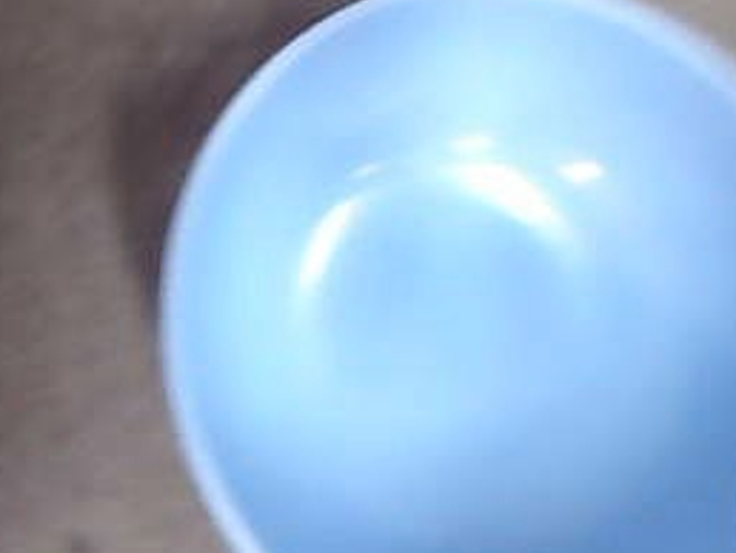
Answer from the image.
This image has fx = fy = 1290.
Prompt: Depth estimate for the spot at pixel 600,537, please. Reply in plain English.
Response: Approximately 27.0cm.

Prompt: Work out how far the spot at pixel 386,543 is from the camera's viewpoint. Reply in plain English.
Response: Its depth is about 26.2cm.

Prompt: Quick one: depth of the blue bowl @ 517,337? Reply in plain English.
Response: About 28.5cm from the camera.

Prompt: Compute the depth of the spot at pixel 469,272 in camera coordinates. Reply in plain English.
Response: Approximately 28.5cm.

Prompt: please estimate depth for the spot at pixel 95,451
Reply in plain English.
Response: I'd estimate 27.3cm.

